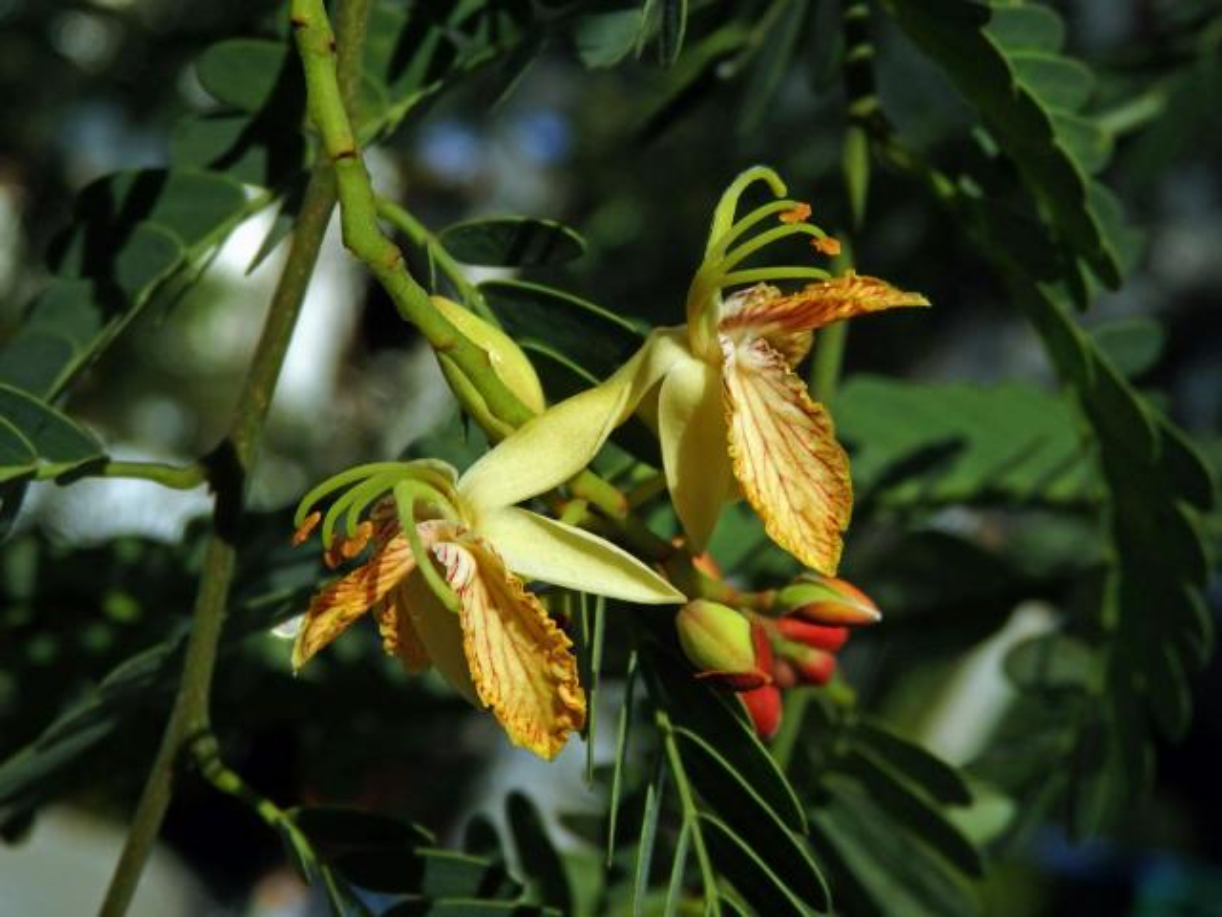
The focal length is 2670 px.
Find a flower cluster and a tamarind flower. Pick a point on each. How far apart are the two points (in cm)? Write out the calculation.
Flower cluster: pixel (705, 467), depth ≈ 18.3 cm
Tamarind flower: pixel (730, 392), depth ≈ 17.9 cm
Difference in the image plane ≈ 0.5 cm
Depth difference = 18.3 - 17.9 = 0.4 cm
Total distance = sqrt(difference in the image plane^2 + depth difference^2) = sqrt(0.5^2 + 0.4^2) = 0.6 cm
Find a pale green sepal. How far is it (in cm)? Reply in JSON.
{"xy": [568, 432], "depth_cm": 18.0}
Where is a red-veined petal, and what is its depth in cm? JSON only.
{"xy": [785, 455], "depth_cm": 17.8}
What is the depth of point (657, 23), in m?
0.195
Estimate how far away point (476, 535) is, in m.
0.179
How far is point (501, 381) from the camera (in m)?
0.184
